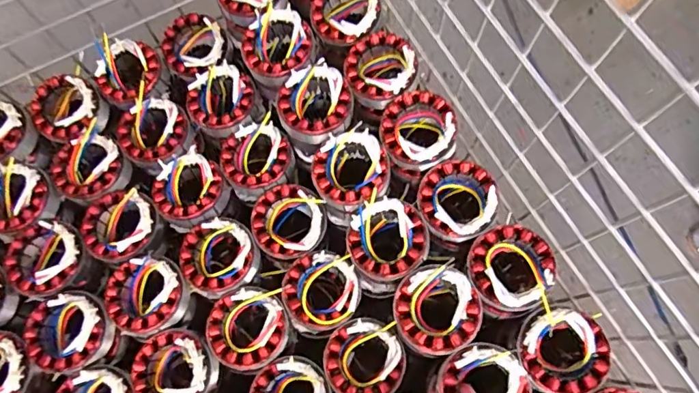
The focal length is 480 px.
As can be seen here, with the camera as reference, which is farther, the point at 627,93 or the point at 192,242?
the point at 627,93

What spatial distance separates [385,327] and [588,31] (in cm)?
93.8

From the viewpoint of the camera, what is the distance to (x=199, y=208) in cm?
56.8

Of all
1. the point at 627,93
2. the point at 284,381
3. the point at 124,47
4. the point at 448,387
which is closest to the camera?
the point at 448,387

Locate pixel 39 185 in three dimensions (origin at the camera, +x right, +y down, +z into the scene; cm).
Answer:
(-37.0, -1.3, 57.7)

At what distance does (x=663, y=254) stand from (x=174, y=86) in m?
0.99

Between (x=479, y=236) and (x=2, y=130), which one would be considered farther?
(x=2, y=130)

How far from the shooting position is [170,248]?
24.42 inches

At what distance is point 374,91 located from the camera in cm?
56.2

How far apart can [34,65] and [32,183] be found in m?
0.15

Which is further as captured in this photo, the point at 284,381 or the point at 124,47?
the point at 124,47

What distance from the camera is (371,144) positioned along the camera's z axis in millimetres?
533

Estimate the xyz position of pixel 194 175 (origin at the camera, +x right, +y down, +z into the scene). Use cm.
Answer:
(-19.5, -2.6, 60.8)

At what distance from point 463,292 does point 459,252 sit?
0.08m

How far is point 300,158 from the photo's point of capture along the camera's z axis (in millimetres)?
610

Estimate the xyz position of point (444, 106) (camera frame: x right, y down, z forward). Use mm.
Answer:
(106, -100, 541)

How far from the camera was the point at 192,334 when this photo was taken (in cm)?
54.0

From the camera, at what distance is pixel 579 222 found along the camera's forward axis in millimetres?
976

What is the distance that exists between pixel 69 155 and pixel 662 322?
3.392 feet

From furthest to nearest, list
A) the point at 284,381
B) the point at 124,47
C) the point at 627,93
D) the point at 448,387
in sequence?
the point at 627,93 > the point at 124,47 > the point at 284,381 > the point at 448,387

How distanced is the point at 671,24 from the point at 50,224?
1.30m

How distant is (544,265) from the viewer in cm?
49.5

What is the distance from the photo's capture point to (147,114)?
2.019 feet
